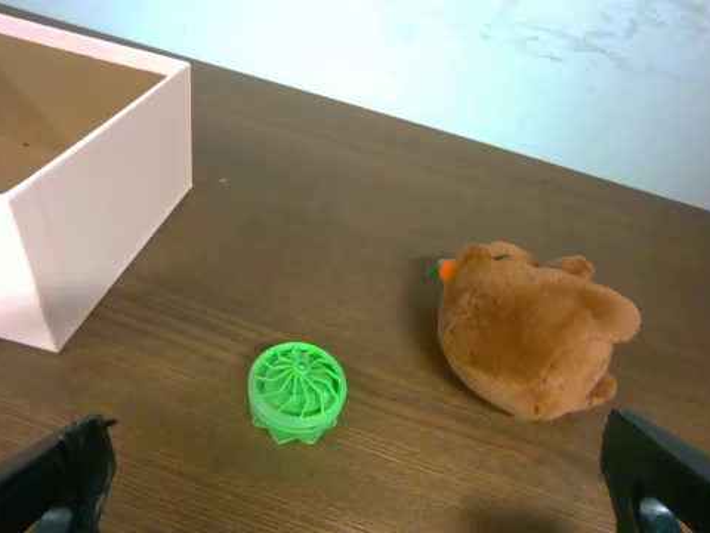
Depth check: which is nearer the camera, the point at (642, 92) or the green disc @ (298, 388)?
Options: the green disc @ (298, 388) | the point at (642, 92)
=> the green disc @ (298, 388)
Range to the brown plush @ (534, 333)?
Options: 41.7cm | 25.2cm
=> 25.2cm
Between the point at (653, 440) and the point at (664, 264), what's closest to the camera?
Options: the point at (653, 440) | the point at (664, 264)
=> the point at (653, 440)
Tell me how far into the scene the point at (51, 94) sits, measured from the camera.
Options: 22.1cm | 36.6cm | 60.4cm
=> 36.6cm
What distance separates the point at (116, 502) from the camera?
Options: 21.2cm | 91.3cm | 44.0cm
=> 21.2cm
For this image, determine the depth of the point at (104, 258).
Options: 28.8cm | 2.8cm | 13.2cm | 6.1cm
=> 28.8cm
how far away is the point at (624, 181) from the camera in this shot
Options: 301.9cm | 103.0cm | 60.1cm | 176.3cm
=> 60.1cm
